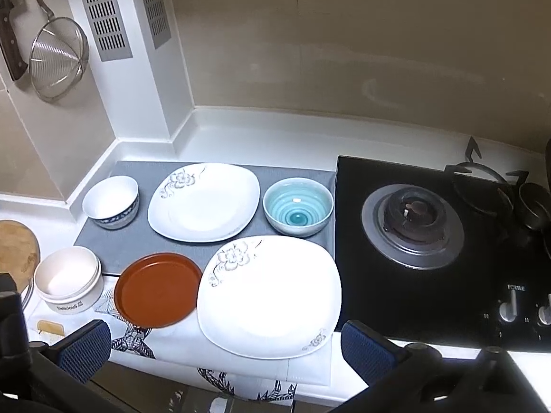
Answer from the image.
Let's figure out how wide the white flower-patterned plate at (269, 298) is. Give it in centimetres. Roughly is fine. ~22 cm
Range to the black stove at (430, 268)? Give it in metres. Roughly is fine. ~0.53 m
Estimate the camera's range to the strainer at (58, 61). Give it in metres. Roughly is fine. ~0.53 m
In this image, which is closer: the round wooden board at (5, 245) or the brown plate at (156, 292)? The brown plate
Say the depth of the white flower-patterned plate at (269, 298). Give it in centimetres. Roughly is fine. ~54 cm
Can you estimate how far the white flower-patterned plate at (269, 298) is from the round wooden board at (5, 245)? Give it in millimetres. ~586 mm
